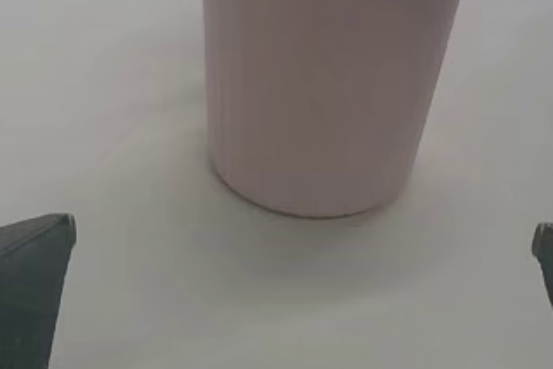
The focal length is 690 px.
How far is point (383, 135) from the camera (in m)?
0.198
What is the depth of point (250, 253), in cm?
20.5
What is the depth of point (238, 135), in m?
0.204
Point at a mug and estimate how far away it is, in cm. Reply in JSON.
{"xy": [337, 28], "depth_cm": 17.3}
